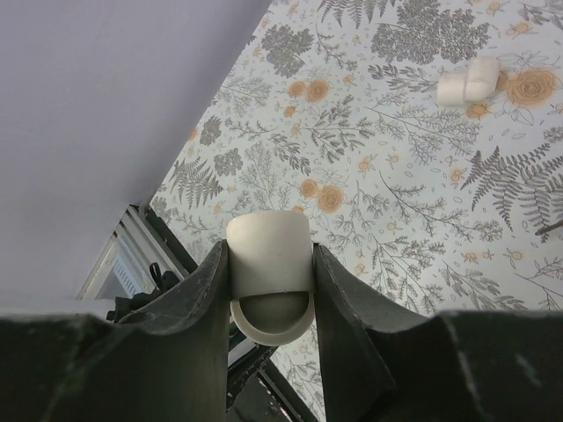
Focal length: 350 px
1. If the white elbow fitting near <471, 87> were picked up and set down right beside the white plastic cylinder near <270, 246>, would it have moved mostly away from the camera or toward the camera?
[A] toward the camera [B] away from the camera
[A] toward the camera
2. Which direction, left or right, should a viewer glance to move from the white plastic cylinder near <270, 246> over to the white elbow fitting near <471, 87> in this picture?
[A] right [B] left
[A] right
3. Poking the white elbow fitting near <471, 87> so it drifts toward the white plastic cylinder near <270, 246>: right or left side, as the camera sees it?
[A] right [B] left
[A] right
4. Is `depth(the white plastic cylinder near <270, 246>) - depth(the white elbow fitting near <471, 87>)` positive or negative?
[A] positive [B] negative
[B] negative
